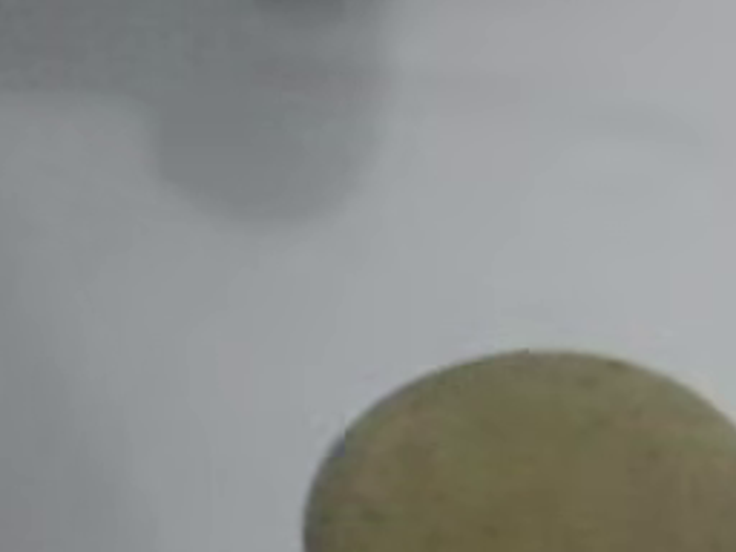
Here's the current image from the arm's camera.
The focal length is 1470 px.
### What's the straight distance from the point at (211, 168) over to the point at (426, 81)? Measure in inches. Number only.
1.6

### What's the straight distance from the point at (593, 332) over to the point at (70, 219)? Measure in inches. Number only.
3.8

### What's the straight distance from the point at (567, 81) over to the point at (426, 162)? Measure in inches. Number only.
1.1

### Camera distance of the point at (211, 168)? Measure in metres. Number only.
0.272

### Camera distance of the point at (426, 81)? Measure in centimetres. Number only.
26.5

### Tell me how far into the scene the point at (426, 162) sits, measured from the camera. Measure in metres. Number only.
0.266

